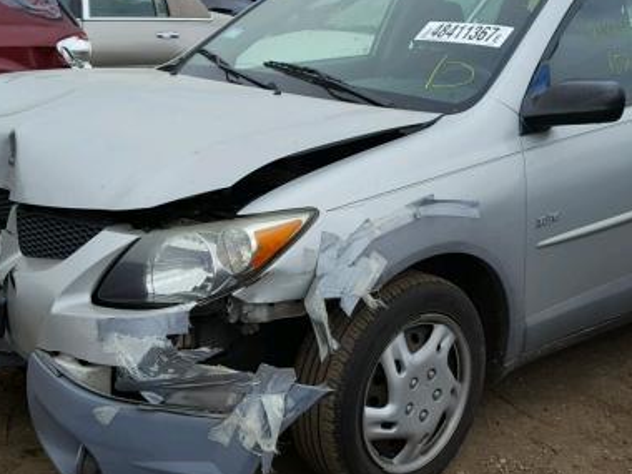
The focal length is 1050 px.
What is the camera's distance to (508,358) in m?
3.55

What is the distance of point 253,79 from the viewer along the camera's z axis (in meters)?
3.85

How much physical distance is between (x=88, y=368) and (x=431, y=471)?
1195 millimetres

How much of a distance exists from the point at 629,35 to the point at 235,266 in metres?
2.05

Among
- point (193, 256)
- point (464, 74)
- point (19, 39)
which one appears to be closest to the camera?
point (193, 256)

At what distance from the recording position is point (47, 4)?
6.21 meters

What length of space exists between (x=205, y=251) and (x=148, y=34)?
6434 millimetres

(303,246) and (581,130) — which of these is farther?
(581,130)

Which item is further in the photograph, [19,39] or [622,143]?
[19,39]

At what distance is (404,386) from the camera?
3.12m

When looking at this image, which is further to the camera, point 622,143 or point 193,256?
point 622,143

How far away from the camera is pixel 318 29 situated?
4214 mm

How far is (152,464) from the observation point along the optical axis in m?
2.63

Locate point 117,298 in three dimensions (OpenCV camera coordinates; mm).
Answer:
(-510, 158, 2719)

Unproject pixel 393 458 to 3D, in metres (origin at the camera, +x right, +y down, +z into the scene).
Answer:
(0.24, 0.68, 3.23)

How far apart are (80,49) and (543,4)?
10.1 feet

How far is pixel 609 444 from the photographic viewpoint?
374 cm

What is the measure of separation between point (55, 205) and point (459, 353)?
133 centimetres

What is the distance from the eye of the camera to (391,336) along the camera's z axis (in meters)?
3.02

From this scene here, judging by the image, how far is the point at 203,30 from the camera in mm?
9276

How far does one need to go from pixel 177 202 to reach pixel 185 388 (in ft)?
1.62

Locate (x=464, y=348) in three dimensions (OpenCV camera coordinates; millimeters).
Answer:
(471, 352, 3308)

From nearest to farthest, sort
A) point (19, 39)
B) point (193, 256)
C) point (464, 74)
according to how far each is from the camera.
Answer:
point (193, 256), point (464, 74), point (19, 39)
